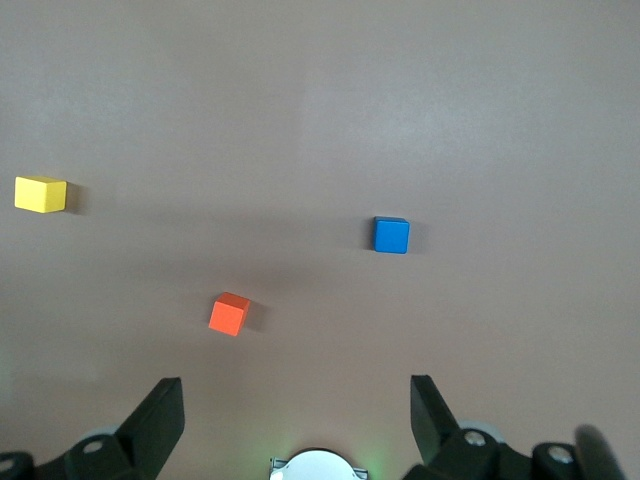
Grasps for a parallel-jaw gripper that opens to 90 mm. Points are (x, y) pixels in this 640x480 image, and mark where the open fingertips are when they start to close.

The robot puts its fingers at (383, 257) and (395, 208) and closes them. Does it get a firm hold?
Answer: Yes

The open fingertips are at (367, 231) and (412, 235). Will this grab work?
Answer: Yes

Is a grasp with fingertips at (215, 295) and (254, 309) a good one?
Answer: Yes

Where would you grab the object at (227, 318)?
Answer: [[211, 305], [251, 318]]

